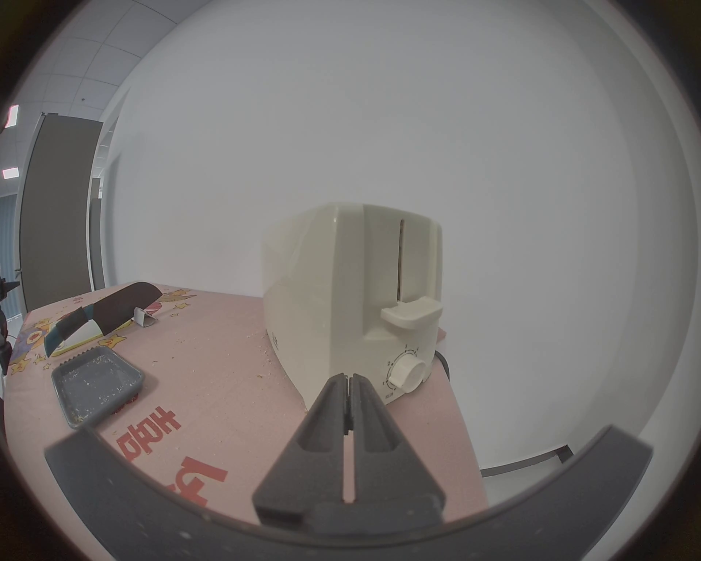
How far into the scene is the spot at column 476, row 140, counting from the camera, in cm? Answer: Approximately 29.5 cm
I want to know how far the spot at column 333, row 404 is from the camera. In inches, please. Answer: Approximately 2.6 in
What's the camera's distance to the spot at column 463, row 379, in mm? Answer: Approximately 380 mm
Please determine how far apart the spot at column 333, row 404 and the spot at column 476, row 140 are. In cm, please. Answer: Approximately 49.5 cm
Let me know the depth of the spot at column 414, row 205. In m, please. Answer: Approximately 0.350 m
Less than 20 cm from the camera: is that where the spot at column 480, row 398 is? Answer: No
